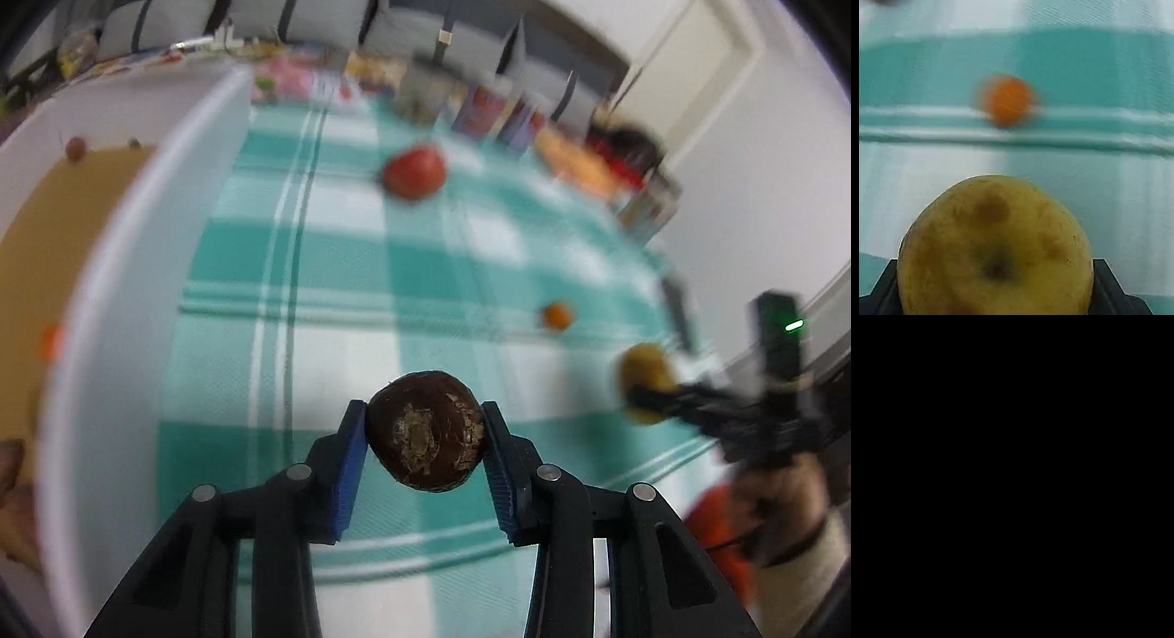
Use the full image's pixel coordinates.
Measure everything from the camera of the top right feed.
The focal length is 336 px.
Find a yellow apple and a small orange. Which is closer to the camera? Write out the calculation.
Yellow apple: pixel (995, 278), depth ≈ 8.9 cm
Small orange: pixel (1006, 99), depth ≈ 18.6 cm
Comparison: 8.9 < 18.6
Answer: yellow apple
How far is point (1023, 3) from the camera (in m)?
0.245
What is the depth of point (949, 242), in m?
0.094
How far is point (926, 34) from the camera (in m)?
0.260
